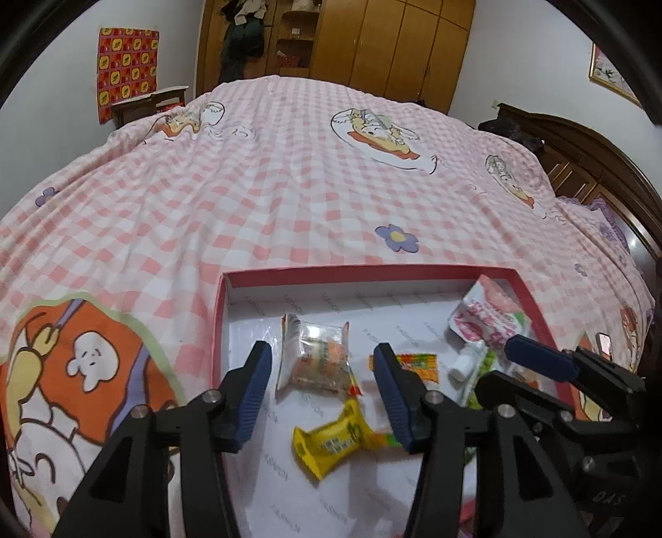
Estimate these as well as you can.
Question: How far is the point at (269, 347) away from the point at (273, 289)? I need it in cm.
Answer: Straight line: 5.6 centimeters.

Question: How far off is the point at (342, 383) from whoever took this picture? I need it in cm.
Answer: Maybe 13.4 centimeters.

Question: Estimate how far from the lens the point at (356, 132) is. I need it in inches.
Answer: About 21.3 inches.

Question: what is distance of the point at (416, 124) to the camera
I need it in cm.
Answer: That's 66.5 centimeters.

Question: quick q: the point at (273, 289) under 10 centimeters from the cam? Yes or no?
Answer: no

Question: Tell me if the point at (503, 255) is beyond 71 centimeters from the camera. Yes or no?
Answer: no

